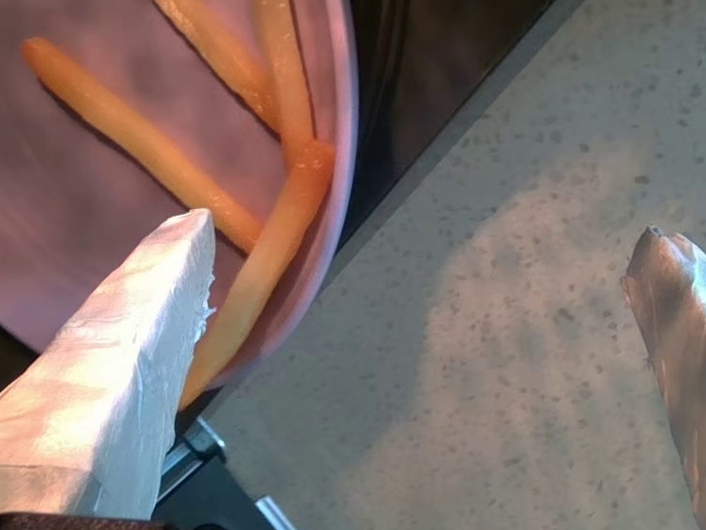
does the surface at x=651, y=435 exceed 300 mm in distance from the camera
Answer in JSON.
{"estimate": false}

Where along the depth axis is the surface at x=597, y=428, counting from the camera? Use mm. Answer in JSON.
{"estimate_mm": 224}

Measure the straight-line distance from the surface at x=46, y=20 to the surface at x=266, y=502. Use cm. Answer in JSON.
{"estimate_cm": 23.3}

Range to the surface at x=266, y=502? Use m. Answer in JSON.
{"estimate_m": 0.305}

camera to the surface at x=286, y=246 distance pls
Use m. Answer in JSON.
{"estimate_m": 0.147}

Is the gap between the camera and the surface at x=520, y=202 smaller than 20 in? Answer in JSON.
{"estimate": true}

